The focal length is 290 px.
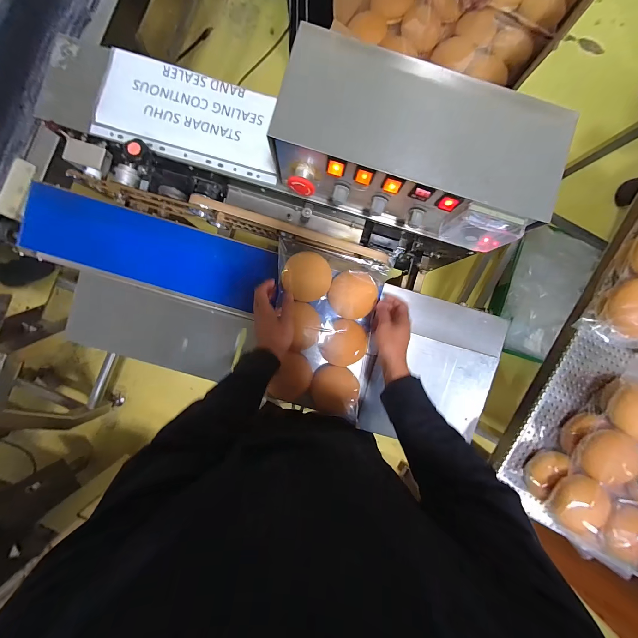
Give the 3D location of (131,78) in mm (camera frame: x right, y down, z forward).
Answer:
(-297, -381, 452)

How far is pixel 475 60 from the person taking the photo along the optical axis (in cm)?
67.4

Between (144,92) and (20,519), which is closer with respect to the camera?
(144,92)

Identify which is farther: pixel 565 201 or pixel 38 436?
pixel 565 201

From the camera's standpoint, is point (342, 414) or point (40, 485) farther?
point (40, 485)

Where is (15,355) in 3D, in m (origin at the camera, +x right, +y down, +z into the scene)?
(-0.844, 0.101, 0.794)

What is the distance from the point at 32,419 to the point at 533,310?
213.9cm

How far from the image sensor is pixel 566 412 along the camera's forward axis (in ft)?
1.822

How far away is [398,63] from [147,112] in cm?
38.7

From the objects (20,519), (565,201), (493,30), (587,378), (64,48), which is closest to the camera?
(64,48)

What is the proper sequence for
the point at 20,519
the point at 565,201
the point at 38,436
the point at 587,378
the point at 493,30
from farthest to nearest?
1. the point at 565,201
2. the point at 38,436
3. the point at 20,519
4. the point at 493,30
5. the point at 587,378

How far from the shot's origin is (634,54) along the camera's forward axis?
1333mm

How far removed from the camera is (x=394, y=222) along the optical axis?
0.489m

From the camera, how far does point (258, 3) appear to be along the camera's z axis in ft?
4.643

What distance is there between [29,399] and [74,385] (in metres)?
0.162

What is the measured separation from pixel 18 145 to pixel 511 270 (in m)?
1.706

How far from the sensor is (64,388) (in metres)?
1.375

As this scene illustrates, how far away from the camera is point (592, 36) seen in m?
1.368

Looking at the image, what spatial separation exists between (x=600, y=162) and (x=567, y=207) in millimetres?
250

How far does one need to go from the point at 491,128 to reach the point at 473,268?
3.569 ft

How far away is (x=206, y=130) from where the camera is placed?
46.1cm

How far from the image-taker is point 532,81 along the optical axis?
4.725ft

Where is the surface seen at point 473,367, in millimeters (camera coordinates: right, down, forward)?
(327, 102, 602)
